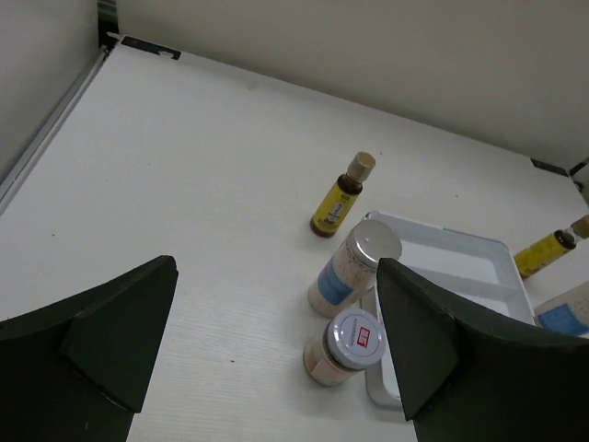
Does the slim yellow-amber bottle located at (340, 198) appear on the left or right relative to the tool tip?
Right.
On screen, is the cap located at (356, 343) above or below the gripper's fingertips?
Below.
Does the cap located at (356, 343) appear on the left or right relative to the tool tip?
Right.
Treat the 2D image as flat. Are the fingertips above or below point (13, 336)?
Above.
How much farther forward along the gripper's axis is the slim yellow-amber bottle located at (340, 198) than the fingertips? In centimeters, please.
25.8 centimeters.
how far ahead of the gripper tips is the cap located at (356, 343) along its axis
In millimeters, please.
59 millimeters.
